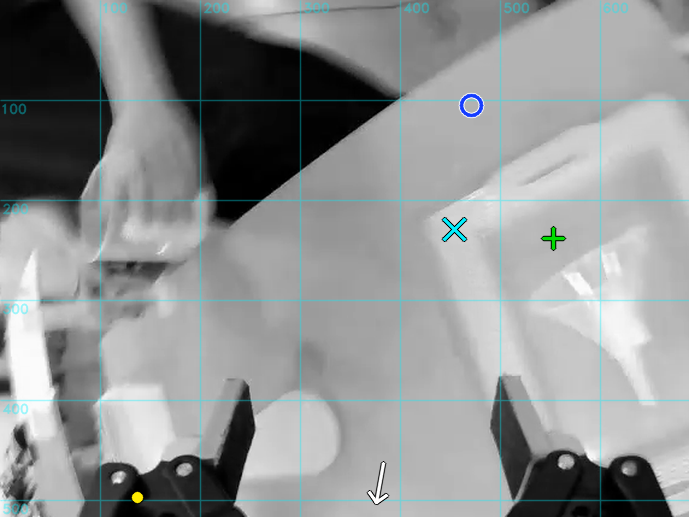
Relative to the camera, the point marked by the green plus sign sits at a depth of 355 millimeters.
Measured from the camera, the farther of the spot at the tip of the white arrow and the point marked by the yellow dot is the spot at the tip of the white arrow.
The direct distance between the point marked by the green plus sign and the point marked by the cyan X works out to 91 millimeters.
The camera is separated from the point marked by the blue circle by 409 millimeters.
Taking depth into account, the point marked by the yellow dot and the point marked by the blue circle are 425 millimeters apart.
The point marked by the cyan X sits 363 millimeters from the camera.
